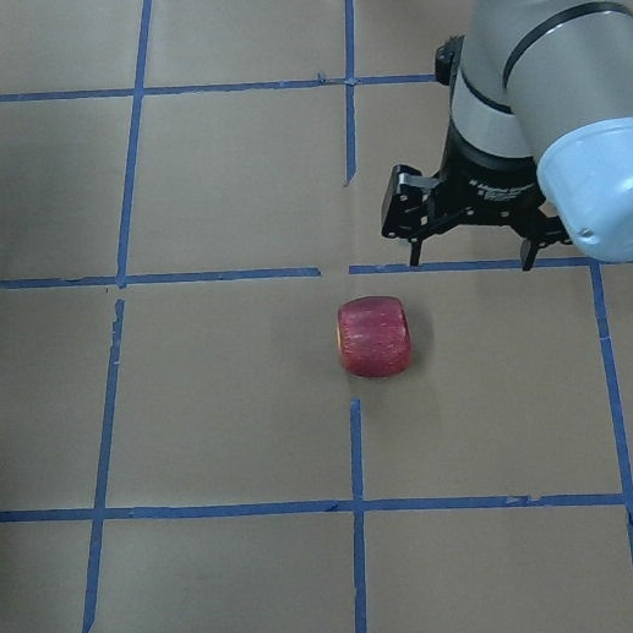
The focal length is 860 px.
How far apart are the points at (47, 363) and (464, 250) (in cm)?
43.9
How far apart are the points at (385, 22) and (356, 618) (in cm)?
65.8
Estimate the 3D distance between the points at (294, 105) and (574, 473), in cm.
49.8
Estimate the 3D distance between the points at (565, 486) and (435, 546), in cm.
13.1
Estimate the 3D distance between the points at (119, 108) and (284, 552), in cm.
53.2
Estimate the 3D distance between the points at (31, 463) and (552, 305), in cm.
53.2
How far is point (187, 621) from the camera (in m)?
0.751
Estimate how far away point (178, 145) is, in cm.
95.7
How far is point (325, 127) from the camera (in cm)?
95.3
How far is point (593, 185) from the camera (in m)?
0.389
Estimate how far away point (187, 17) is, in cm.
103.5
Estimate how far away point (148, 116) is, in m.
0.979
